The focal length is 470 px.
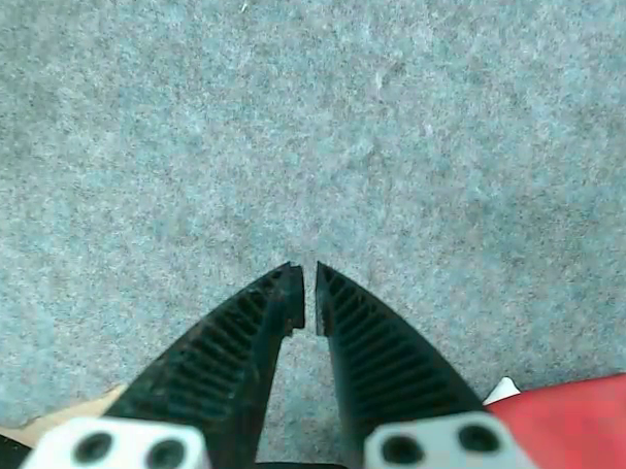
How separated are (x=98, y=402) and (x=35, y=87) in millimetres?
161

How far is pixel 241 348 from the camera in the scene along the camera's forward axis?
0.331 ft

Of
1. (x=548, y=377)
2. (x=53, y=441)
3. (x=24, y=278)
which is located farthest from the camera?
(x=548, y=377)

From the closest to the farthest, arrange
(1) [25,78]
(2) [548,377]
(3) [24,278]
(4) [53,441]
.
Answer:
(4) [53,441] < (1) [25,78] < (3) [24,278] < (2) [548,377]

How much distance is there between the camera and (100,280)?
0.233 metres

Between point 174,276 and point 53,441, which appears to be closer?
point 53,441

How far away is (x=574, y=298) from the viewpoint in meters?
0.254

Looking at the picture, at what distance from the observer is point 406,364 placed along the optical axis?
9.6cm

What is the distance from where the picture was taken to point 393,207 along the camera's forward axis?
234 millimetres

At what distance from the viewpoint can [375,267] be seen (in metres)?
0.242

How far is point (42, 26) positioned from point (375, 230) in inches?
6.98

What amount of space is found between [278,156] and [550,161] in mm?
135

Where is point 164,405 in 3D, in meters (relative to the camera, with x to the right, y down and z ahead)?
(-0.027, 0.031, 0.086)

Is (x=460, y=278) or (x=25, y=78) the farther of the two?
(x=460, y=278)

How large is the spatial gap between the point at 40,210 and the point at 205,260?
8.0 cm

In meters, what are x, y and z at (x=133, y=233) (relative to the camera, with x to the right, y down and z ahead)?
(-0.087, -0.001, 0.228)

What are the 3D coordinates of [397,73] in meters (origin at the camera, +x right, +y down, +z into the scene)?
(0.039, -0.075, 0.218)

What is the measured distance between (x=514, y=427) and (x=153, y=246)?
0.211 m

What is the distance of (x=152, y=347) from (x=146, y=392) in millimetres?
165

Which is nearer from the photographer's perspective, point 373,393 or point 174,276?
point 373,393

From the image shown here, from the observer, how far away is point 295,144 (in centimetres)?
22.3

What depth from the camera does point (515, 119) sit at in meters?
0.228

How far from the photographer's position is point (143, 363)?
24.6 centimetres
